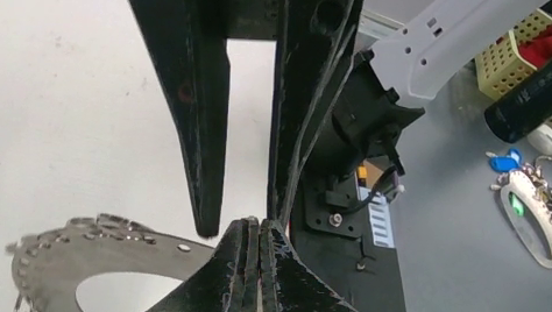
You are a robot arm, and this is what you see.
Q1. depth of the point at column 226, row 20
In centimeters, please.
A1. 15.8 cm

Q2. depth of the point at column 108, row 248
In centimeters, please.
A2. 41.9 cm

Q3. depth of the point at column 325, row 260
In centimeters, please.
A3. 51.2 cm

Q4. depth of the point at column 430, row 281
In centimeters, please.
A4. 56.3 cm

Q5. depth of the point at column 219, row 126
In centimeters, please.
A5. 17.3 cm

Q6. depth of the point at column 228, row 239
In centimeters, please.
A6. 12.2 cm

